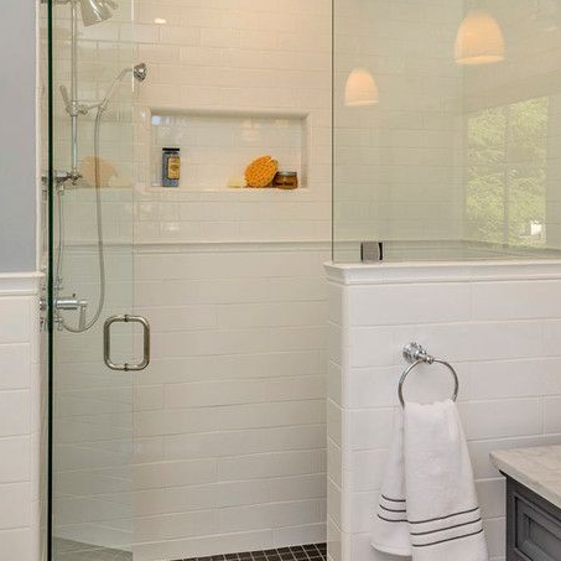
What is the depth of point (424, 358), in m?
2.153
